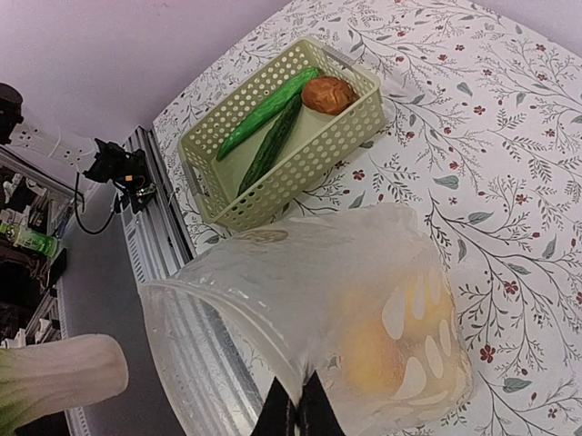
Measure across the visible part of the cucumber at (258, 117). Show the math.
Physical span ≈ 23.1 cm
Endpoints: (217, 152), (316, 68)
Span in the image = √((316 − 217)² + (152 − 68)²) = 130 px
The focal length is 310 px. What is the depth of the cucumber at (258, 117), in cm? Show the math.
Depth = focal length × physical span / span in the image = 310 × 23.1 / 130 = 55.1 cm
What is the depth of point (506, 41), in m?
0.374
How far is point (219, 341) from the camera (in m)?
0.405
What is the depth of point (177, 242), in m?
0.529
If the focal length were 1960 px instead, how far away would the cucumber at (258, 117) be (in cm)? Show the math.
Depth = focal length × physical span / span in the image = 1960 × 23.1 / 130 = 348.3 cm
